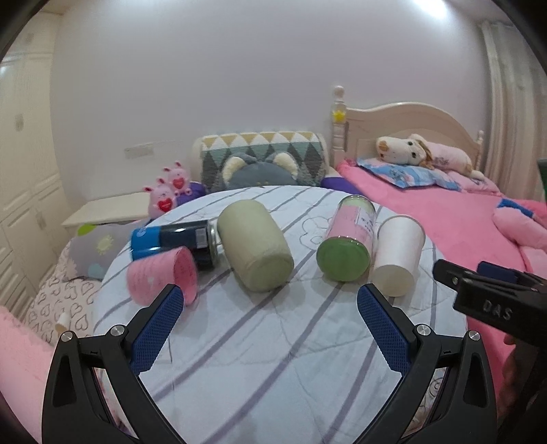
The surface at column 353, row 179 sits 104.3 cm from the camera.
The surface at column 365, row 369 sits 13.9 cm from the camera.
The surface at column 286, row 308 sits 21.1 cm from the camera.
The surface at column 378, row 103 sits 107.7 cm from the camera.
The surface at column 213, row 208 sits 42.9 cm from the camera.
